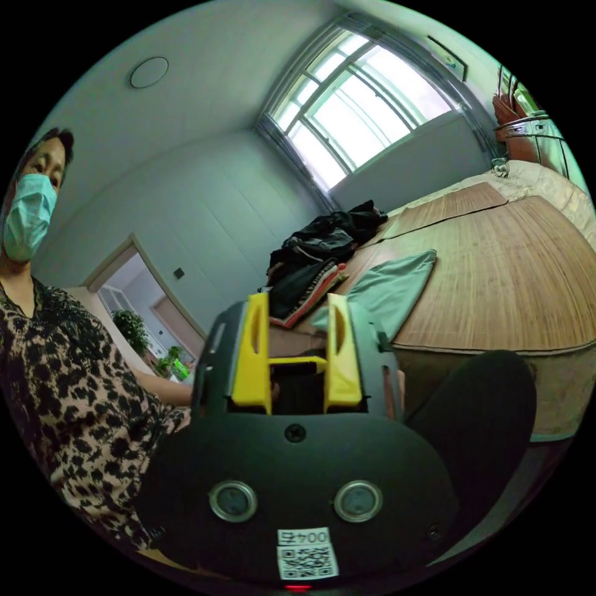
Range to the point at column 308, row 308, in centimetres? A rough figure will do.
83

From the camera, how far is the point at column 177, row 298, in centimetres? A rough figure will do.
188

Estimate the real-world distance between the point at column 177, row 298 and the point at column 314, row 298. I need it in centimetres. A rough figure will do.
191

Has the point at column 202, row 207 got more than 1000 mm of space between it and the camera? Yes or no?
yes

